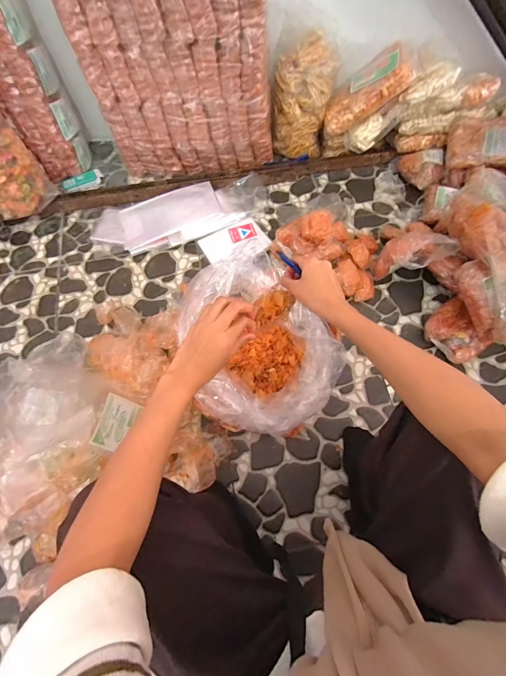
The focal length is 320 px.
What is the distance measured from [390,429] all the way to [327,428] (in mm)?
325

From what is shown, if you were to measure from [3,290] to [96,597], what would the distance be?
2.998 ft

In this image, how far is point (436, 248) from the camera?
2.452 feet

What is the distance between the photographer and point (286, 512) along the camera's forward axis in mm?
658

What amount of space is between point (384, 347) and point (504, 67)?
40.01 inches

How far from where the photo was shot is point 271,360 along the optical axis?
717 mm

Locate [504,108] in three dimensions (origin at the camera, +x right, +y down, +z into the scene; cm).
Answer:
(73.4, -67.1, 93.1)

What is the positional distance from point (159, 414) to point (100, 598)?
164mm

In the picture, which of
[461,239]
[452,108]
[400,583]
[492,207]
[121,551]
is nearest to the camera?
[121,551]

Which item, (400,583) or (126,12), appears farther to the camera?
(126,12)

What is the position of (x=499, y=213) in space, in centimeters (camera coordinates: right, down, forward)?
(50.8, -25.7, 65.6)

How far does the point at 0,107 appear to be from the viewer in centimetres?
82.3

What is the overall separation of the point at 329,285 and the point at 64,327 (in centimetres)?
72.8

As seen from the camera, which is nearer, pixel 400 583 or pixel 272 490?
pixel 400 583

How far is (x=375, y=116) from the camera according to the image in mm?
875

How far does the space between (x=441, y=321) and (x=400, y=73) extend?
61.9 cm

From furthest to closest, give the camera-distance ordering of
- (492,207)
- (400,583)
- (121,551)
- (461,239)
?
(461,239), (492,207), (400,583), (121,551)

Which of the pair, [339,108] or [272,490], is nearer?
[272,490]

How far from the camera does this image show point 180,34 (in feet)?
2.31

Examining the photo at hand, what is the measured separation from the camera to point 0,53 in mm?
726

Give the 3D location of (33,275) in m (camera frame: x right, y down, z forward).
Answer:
(-0.609, -0.172, 0.882)

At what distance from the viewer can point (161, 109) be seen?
837 mm

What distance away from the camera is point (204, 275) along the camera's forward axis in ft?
2.22
